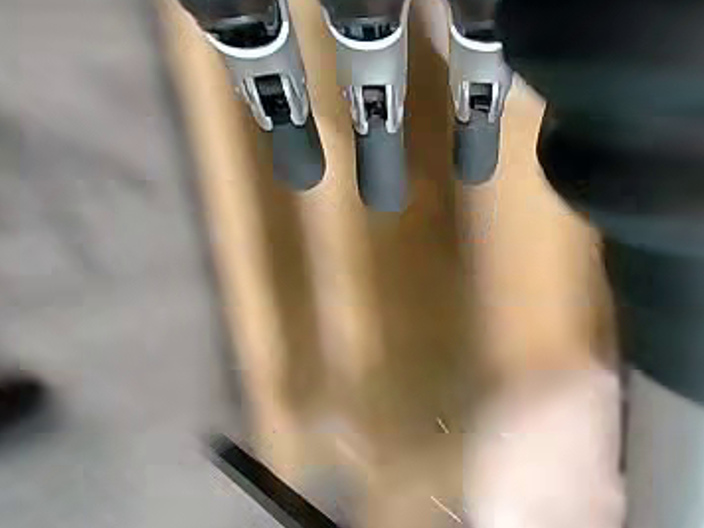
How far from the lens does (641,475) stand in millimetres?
71

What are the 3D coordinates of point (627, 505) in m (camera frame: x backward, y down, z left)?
(-0.077, 0.033, -0.038)

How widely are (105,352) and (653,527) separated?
0.68 m

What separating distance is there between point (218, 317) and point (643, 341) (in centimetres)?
69.4

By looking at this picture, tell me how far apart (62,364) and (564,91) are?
0.70m

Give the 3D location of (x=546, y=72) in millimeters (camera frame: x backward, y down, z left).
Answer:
(-57, -19, -19)

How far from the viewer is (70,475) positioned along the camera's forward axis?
0.68 m

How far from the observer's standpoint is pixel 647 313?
61mm

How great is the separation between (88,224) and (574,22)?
67.5 cm

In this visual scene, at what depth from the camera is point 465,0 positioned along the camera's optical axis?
3.61 inches

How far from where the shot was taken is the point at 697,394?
0.06 meters

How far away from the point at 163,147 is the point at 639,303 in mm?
674

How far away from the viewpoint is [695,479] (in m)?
0.07

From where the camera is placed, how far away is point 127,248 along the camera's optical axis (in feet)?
2.23

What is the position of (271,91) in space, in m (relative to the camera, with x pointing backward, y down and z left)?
(-0.147, -0.041, 0.019)

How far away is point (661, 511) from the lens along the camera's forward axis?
7.1cm

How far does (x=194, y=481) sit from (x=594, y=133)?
2.510 feet

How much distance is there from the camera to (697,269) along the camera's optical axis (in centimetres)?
5.4
